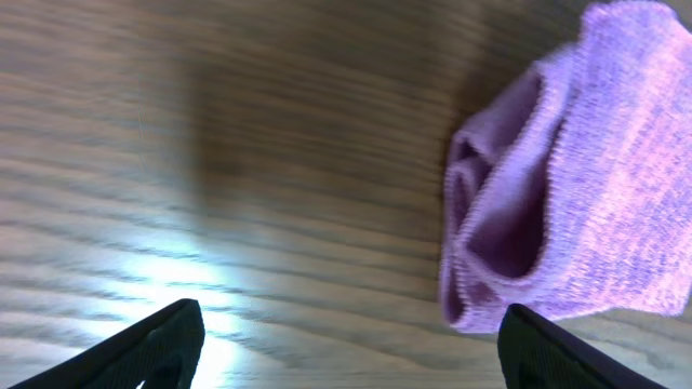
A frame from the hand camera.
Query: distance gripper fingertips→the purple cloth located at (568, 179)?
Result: Approx. 9.8 cm
